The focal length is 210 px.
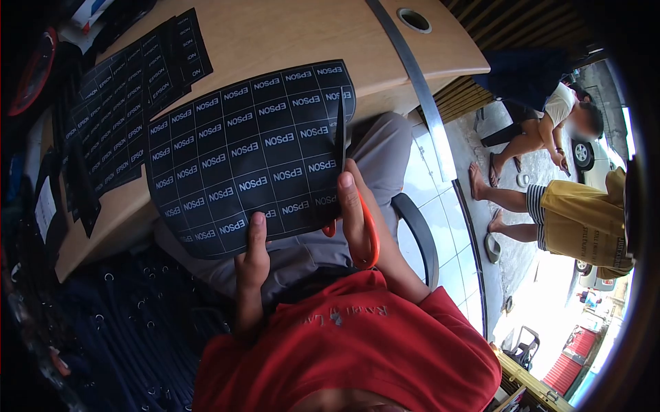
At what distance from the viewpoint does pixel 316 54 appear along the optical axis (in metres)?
0.225

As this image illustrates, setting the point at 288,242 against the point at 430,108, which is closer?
the point at 430,108

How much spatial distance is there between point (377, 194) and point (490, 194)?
108.2 centimetres

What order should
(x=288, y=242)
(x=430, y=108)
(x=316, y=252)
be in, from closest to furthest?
(x=430, y=108) < (x=316, y=252) < (x=288, y=242)

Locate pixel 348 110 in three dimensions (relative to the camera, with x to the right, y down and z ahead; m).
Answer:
(0.038, -0.122, 0.243)

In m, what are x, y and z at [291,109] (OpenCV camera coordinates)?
(-0.030, -0.112, 0.220)

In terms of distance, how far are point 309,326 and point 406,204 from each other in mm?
342

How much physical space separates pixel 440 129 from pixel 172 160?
358 mm

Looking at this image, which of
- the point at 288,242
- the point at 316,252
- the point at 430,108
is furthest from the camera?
the point at 288,242

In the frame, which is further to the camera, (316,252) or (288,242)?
(288,242)

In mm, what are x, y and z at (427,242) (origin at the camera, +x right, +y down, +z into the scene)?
(247, 78, 426)

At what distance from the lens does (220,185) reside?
21.8 centimetres

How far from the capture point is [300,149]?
0.739 feet

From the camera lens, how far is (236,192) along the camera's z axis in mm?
221

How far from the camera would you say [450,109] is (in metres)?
0.757

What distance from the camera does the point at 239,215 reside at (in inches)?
9.06

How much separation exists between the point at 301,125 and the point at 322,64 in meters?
0.093

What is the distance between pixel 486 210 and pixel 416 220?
1119 mm

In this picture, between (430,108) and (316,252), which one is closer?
(430,108)

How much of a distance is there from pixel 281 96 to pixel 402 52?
0.194 meters

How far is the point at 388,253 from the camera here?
24.4 centimetres

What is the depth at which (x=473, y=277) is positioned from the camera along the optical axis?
1068 mm

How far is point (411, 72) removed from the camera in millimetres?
233
